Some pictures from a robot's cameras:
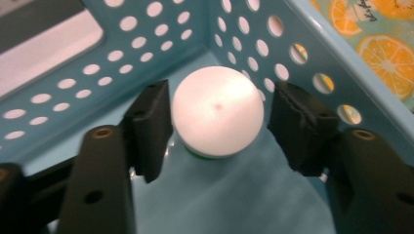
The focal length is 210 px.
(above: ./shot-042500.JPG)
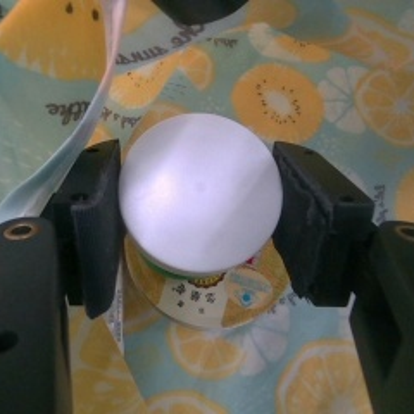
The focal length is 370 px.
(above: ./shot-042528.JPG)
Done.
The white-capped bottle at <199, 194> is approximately 4 centimeters in width.
